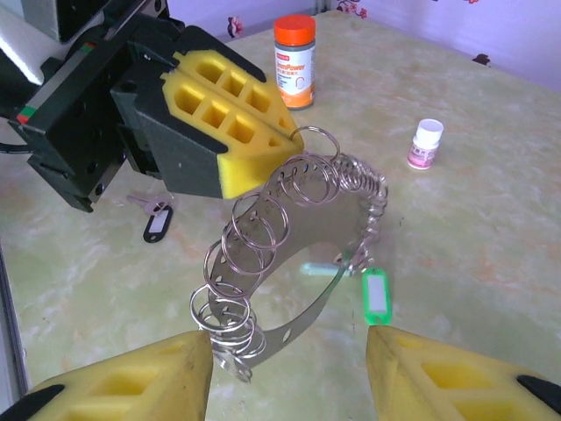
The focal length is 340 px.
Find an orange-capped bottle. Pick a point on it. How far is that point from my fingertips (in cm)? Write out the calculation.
Where the fingertips would meet: pixel (289, 344), depth ≈ 9.3 cm
Orange-capped bottle: pixel (294, 61), depth ≈ 42.7 cm
Ahead = object depth − fingertip depth = 42.7 − 9.3 = 33.4 cm
Right of the fingertips ≈ 1.2 cm
Down from the fingertips ≈ -22.4 cm
Straight-line distance = √(ahead² + right² + down²) = √(33.4² + 1.2² + (-22.4)²) = 40.2 cm
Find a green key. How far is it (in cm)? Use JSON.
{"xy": [376, 294], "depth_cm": 26.9}
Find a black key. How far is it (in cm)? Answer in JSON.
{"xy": [156, 223], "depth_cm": 34.7}
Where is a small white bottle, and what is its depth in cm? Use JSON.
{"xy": [426, 142], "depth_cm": 36.3}
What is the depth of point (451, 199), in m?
0.358
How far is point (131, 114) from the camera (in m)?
0.135
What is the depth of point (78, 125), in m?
0.125
